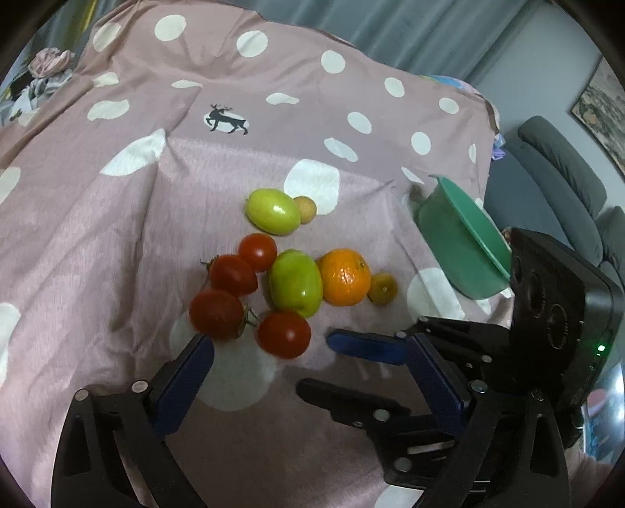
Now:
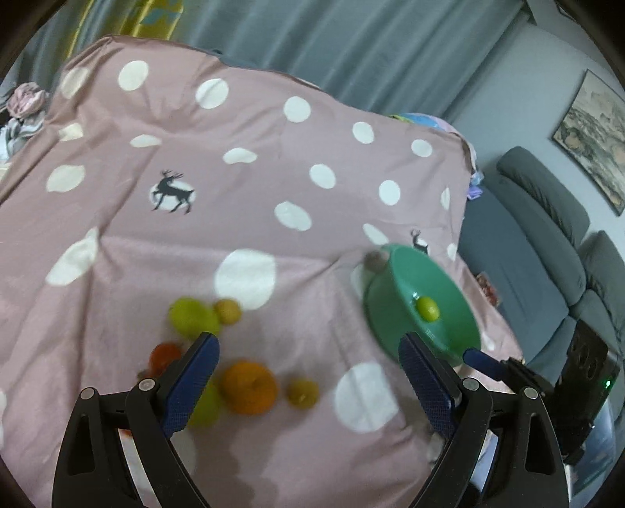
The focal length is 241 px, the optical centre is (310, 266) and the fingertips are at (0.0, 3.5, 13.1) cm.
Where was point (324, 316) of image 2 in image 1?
[387, 225]
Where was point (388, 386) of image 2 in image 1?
[452, 291]
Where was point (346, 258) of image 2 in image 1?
[398, 181]
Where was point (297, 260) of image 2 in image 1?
[358, 177]
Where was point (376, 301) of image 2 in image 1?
[425, 224]
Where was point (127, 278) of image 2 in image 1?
[194, 176]
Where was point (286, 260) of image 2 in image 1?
[349, 174]
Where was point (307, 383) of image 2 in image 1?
[386, 278]
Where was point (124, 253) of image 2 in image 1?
[191, 153]
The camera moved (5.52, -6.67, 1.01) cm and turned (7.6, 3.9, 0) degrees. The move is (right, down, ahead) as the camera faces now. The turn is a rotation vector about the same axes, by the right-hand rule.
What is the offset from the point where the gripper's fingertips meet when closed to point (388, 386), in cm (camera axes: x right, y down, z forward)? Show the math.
Match in image 1: (452, 291)
Lens distortion: too large to triangulate
Estimated depth ≈ 21.6 cm
Right of the camera ≈ 8.0 cm
Down from the camera ≈ 12.3 cm
From the fingertips = (right, down, depth) - fingertips = (8.0, 12.3, 21.6) - (0.0, 3.5, 13.1) = (8.0, 8.8, 8.5) cm
Between the fingers? no
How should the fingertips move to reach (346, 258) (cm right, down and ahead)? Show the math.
Match in image 1: (398, 181)
Lens distortion: too large to triangulate
Estimated depth ≈ 33.2 cm
Right of the camera = (x - centre x) * depth / focal length = (346 - 310) * 33.2 / 241 = 5.0 cm
Down from the camera = (y - centre y) * depth / focal length = (258 - 266) * 33.2 / 241 = -1.1 cm
From the fingertips = (right, down, depth) - fingertips = (5.0, -1.1, 33.2) - (0.0, 3.5, 13.1) = (5.0, -4.6, 20.1) cm
Between the fingers? no
